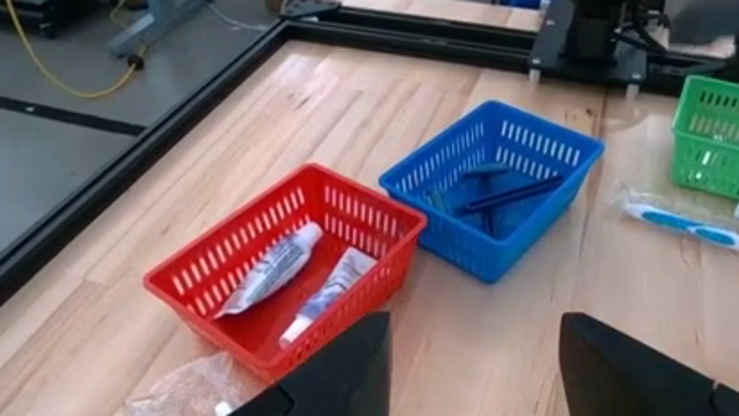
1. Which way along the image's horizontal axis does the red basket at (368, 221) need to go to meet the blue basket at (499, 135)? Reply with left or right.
right
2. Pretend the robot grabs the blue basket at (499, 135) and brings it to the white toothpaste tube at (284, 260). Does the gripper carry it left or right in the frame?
left
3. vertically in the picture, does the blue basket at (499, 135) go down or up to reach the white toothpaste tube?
down
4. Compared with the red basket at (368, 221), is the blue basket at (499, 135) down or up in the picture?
up
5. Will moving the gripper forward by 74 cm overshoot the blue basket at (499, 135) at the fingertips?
yes
